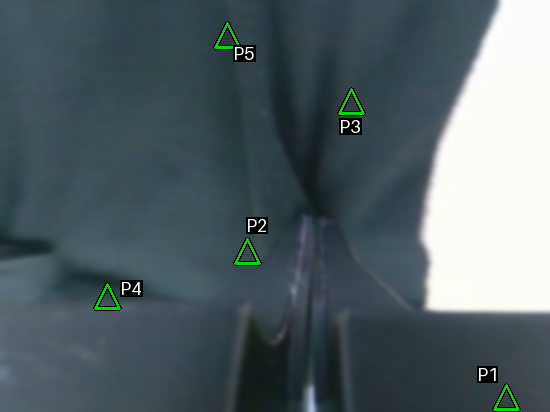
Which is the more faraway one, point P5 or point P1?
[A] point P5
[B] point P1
A
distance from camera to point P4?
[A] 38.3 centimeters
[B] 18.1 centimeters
B
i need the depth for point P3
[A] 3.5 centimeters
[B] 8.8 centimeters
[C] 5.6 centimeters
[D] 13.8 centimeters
D
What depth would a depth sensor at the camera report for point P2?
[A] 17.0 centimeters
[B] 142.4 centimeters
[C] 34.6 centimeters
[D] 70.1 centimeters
A
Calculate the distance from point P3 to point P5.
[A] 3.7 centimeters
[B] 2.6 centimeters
A
